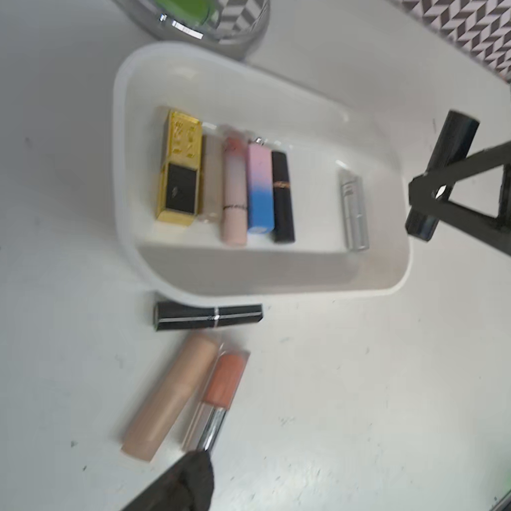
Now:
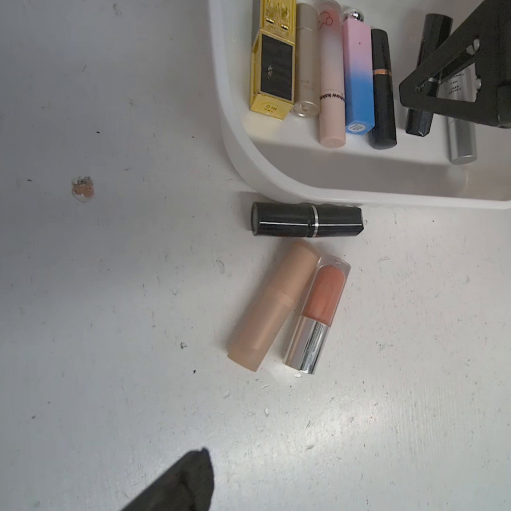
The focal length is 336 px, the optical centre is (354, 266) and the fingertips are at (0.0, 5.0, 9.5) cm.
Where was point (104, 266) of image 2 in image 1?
out of view
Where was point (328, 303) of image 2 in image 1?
[227, 387]
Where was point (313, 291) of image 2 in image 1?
[213, 377]
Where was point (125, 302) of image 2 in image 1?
[16, 405]
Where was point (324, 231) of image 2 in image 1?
[224, 322]
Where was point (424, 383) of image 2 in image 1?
[326, 451]
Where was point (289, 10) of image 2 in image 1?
[195, 141]
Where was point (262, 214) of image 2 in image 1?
[163, 312]
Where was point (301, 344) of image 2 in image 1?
[199, 429]
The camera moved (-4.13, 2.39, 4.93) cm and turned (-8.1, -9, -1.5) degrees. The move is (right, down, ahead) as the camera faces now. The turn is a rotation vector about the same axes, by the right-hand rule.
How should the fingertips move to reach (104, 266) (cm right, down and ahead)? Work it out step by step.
Match in image 1: out of view, so can't triangulate
Depth by eye ≈ 18.9 cm
Right of the camera = (x - centre x) × depth / focal length = (104 - 354) × 18.9 / 336 = -14.1 cm
Down from the camera = (y - centre y) × depth / focal length = (266 - 266) × 18.9 / 336 = 0.0 cm
Offset = (right, down, depth) - fingertips = (-14.1, 0.0, 18.9) - (0.0, 5.0, 9.5) = (-14.1, -5.0, 9.4) cm
Between the fingers? no
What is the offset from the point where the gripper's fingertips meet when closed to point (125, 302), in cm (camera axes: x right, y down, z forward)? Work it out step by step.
Match in image 1: (16, 405)
Lens distortion: small, but non-square pixels can throw off triangulation
Depth by eye ≈ 19.3 cm
Right of the camera ≈ -13.3 cm
Down from the camera ≈ 1.9 cm
Offset = (right, down, depth) - fingertips = (-13.3, 1.9, 19.3) - (0.0, 5.0, 9.5) = (-13.3, -3.1, 9.8) cm
Between the fingers? no
